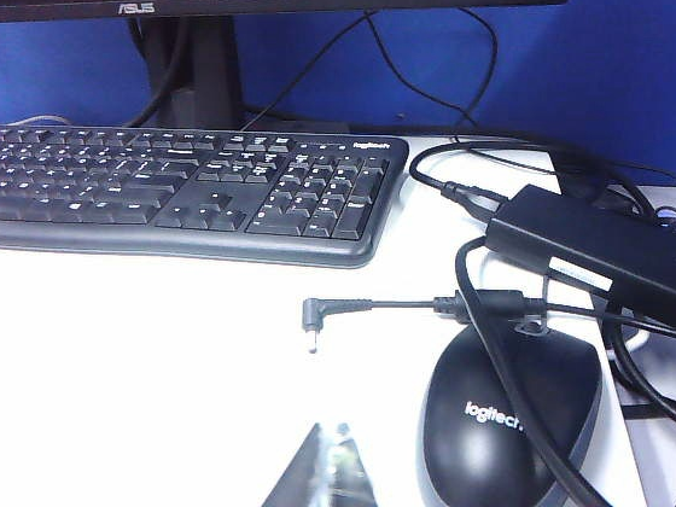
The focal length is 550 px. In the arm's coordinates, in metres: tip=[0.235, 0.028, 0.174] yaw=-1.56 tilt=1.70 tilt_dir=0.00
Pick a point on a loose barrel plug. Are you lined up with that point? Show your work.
Loose barrel plug: at (313, 320)
Spot straight below the gripper: below the picture
Gap right in the picture ≈ -0.033 m
Gap up in the picture ≈ 0.163 m
Picture right, in the arm's axes = (cos(yaw), sin(yaw)) = (cos(-1.56), sin(-1.56)) = (0.011, -1.000)
Picture up, in the arm's axes = (-sin(yaw), cos(yaw)) = (1.000, 0.011)
Move = gap right × picture right + gap up × picture up = -0.033 × (0.011, -1.000) + 0.163 × (1.000, 0.011) = (0.163, 0.035) m
Target = tip + move = (0.235, 0.028) + (0.163, 0.035) = (0.398, 0.063) m
Distance to move = √(0.163² + 0.035²) = 0.167 m
Lined up (within 0.02 m)? 0.167 ≥ 0.02, so no
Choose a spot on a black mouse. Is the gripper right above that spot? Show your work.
Black mouse: at (506, 423)
Spot straight below the gripper: below the picture
Gap right in the picture ≈ 0.048 m
Gap up in the picture ≈ 0.074 m
Picture right, in the arm's axes = (cos(yaw), sin(yaw)) = (cos(-1.56), sin(-1.56)) = (0.011, -1.000)
Picture up, in the arm's axes = (-sin(yaw), cos(yaw)) = (1.000, 0.011)
Move = gap right × picture right + gap up × picture up = 0.048 × (0.011, -1.000) + 0.074 × (1.000, 0.011) = (0.075, -0.047) m
Target = tip + move = (0.235, 0.028) + (0.075, -0.047) = (0.310, -0.019) m
Distance to move = √(0.075² + (-0.047)²) = 0.089 m
Lined up (within 0.02 m)? 0.089 ≥ 0.02, so no
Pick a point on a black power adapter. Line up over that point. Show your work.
Black power adapter: at (615, 254)
Spot straight below the gripper: below the picture
Gap right in the picture ≈ 0.132 m
Gap up in the picture ≈ 0.201 m
Picture right, in the arm's axes = (cos(yaw), sin(yaw)) = (cos(-1.56), sin(-1.56)) = (0.011, -1.000)
Picture up, in the arm's axes = (-sin(yaw), cos(yaw)) = (1.000, 0.011)
Move = gap right × picture right + gap up × picture up = 0.132 × (0.011, -1.000) + 0.201 × (1.000, 0.011) = (0.202, -0.130) m
Target = tip + move = (0.235, 0.028) + (0.202, -0.130) = (0.437, -0.102) m
Distance to move = √(0.202² + (-0.130)²) = 0.240 m
Lined up to begin with (within 0.02 m)? 0.240 ≥ 0.02, so no
